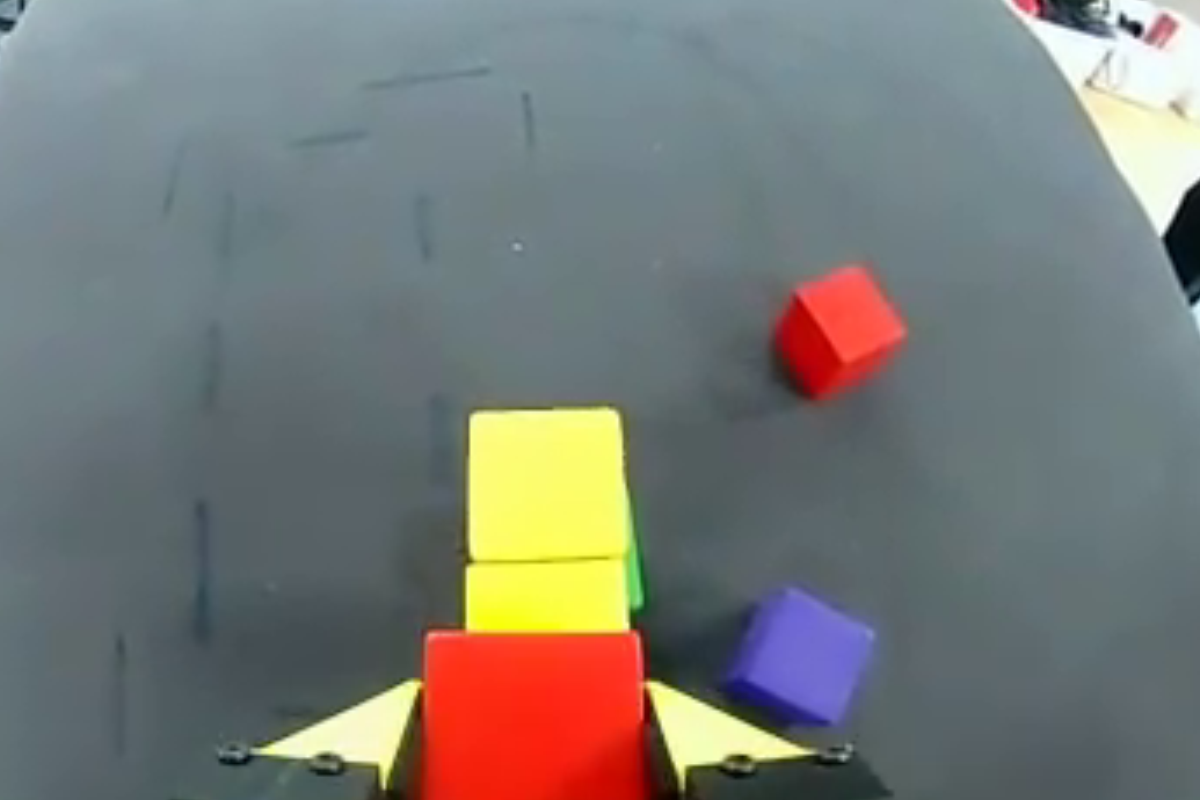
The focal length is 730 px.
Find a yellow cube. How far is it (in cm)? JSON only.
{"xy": [547, 488], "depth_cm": 14.2}
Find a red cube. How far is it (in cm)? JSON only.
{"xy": [840, 328], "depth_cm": 22.4}
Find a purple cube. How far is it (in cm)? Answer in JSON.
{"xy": [801, 659], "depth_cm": 18.3}
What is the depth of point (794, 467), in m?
0.238
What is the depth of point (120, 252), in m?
0.279
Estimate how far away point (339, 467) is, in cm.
23.9
